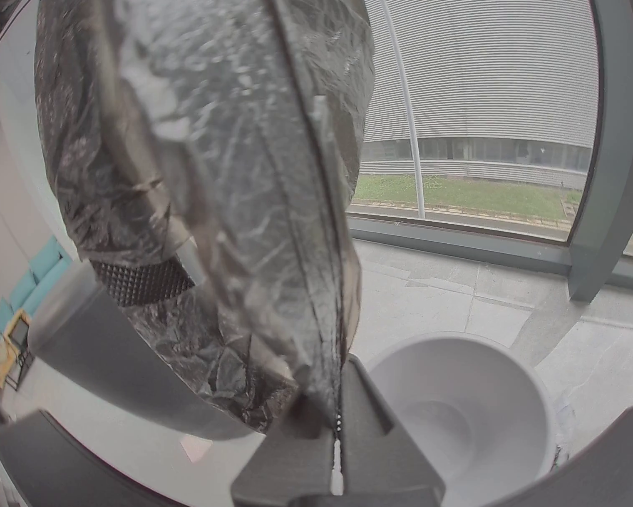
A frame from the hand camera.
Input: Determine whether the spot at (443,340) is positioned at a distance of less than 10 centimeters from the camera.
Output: no
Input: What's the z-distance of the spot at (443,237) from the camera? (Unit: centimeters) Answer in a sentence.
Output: The spot at (443,237) is at a depth of 58.6 centimeters.
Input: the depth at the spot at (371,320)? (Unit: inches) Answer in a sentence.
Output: Seen from the camera, the spot at (371,320) lies at a depth of 21.1 inches.
